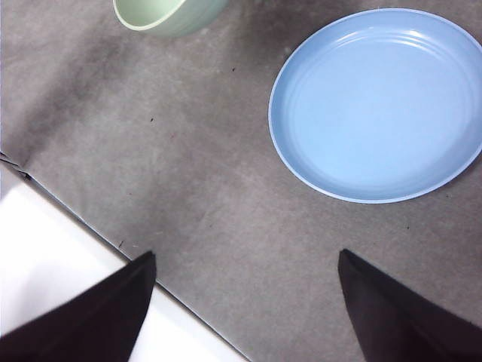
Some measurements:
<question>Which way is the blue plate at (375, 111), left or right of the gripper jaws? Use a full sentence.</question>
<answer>With respect to the fingers, the blue plate is located on the right.</answer>
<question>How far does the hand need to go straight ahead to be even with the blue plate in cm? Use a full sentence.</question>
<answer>Measured along the approach axis, the fingertips are short of the blue plate by 23.7 cm.</answer>
